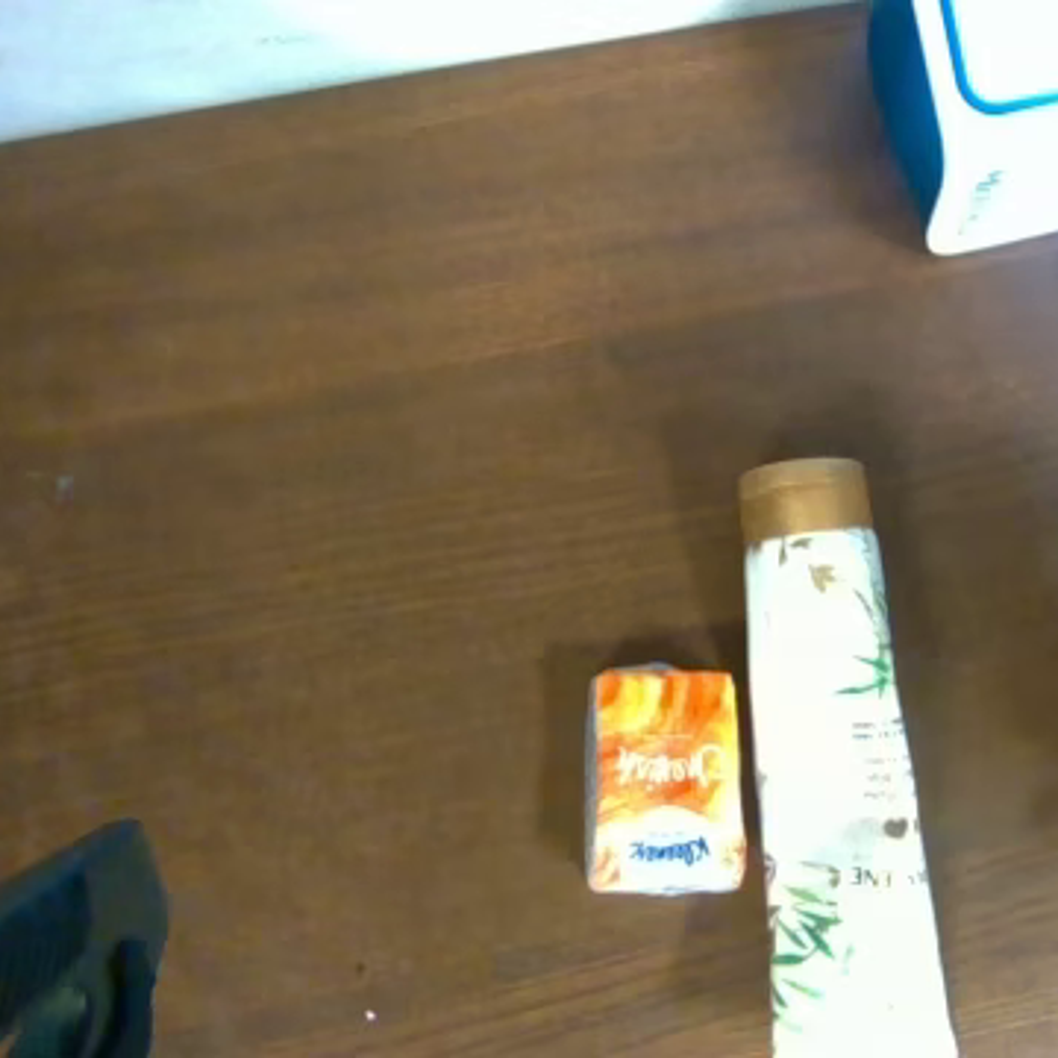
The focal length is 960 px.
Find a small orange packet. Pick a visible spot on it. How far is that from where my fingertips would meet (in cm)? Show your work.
Where the fingertips would meet: at (630, 869), depth ≈ 9.5 cm
Small orange packet: at (668, 841), depth ≈ 33.3 cm
Ahead = object depth - fingertip depth = 33.3 - 9.5 = 23.8 cm
Right of the fingertips ≈ 1.1 cm
Down from the fingertips ≈ 7.5 cm
Total distance = √(ahead² + right² + down²) = √(23.8² + 1.1² + 7.5²) = 25.0 cm
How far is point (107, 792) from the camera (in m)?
0.358
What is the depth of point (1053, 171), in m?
0.380
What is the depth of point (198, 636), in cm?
37.4
